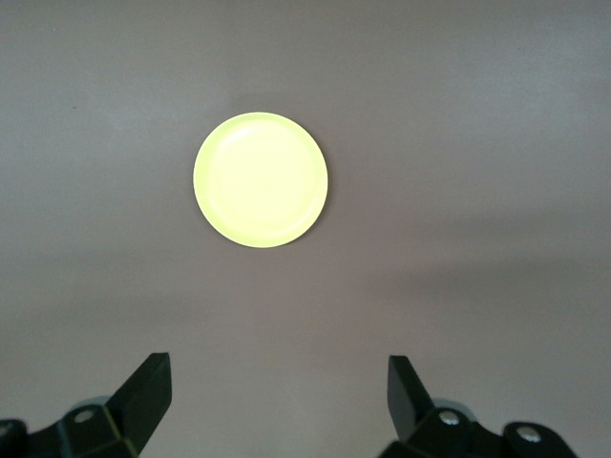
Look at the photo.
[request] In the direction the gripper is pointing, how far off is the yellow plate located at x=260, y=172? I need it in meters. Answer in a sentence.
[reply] In the pointing direction, the distance still to close between the jaws and the yellow plate located at x=260, y=172 is 0.367 meters.
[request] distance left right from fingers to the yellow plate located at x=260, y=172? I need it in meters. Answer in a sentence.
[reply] The horizontal offset in the image from the tool tip to the yellow plate located at x=260, y=172 is 0.052 meters left.
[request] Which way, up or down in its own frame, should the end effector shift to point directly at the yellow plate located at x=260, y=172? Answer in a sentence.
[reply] In the end effector's frame, the vertical direction toward the yellow plate located at x=260, y=172 is up.
